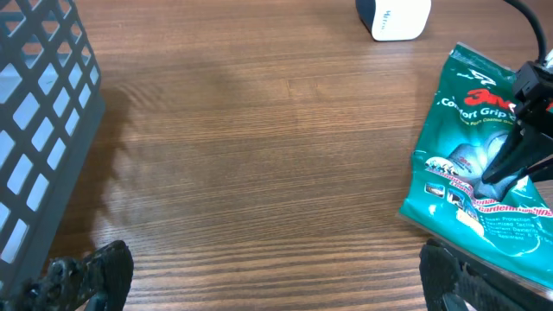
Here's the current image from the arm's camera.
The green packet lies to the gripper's right.
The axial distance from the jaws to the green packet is 111 millimeters.
